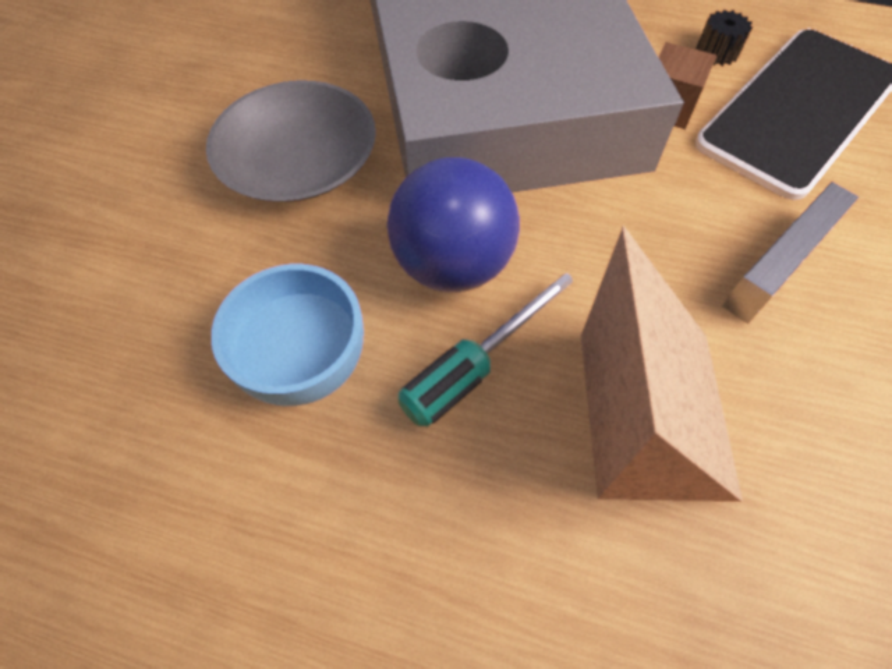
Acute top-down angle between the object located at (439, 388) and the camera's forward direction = 49°
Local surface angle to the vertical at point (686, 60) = 90°
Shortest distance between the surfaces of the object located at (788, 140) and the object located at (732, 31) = 18 millimetres
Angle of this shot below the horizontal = 61°
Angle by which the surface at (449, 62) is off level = 90°
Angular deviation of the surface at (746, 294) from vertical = 0°
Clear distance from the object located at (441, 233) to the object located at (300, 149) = 42 millimetres
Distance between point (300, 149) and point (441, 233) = 150 millimetres
